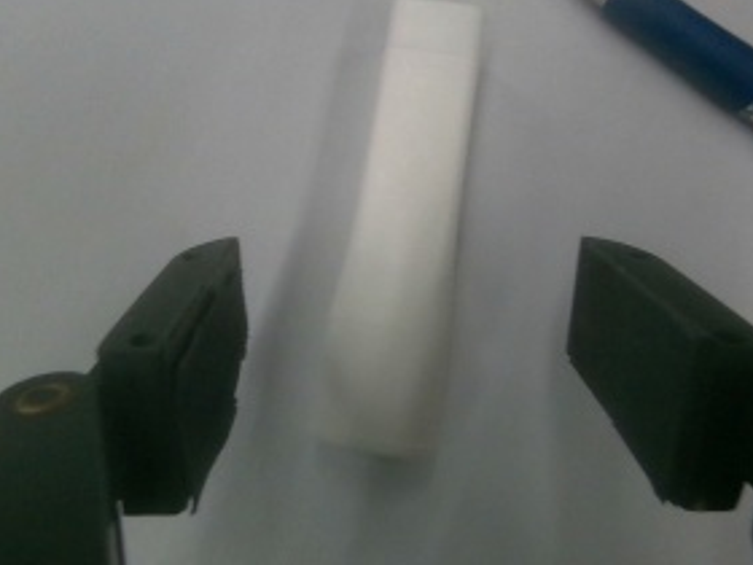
Any idea how wide the white eraser stick is? I need it in inches. Just the number.
0.8
Find the distance between the white eraser stick and the camera. I need it in inches. Just the number.
4.2
What depth would a depth sensor at the camera report for the blue pen? I need it in inches. Just the number.
4.9
The blue pen at pixel (738, 76) to the white eraser stick at pixel (388, 316), how far? I need it in inches. Just the number.
3.7
